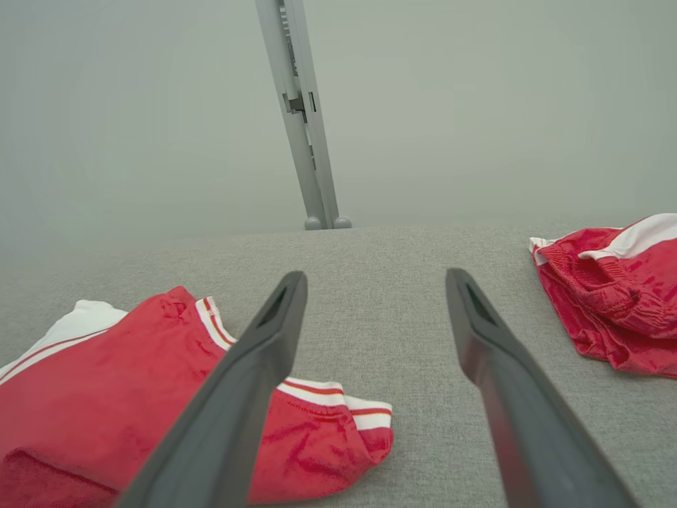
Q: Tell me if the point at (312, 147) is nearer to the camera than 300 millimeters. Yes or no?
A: No
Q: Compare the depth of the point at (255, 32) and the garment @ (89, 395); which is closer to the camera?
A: Checking the point at (255, 32) against the garment @ (89, 395), the one with less depth is the garment @ (89, 395).
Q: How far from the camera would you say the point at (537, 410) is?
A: The point at (537, 410) lies at roughly 63 millimeters from the camera.
